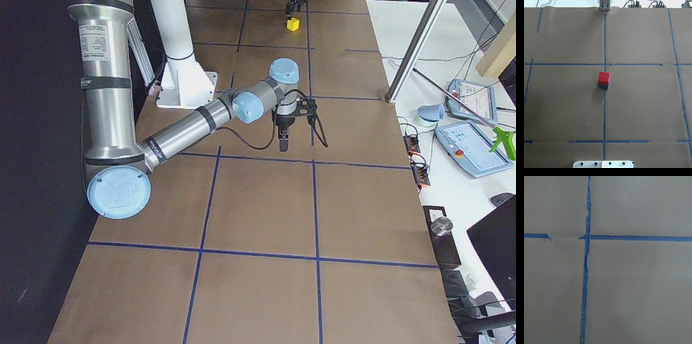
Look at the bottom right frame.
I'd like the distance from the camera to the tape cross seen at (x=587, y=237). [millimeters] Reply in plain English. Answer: Relative to the camera, the tape cross seen at (x=587, y=237) sits at a depth of 350 mm.
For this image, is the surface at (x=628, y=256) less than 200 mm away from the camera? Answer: no
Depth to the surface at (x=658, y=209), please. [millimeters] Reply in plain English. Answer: The camera is separated from the surface at (x=658, y=209) by 350 mm.
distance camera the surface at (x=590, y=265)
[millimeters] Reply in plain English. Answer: The range from the camera to the surface at (x=590, y=265) is 348 mm.
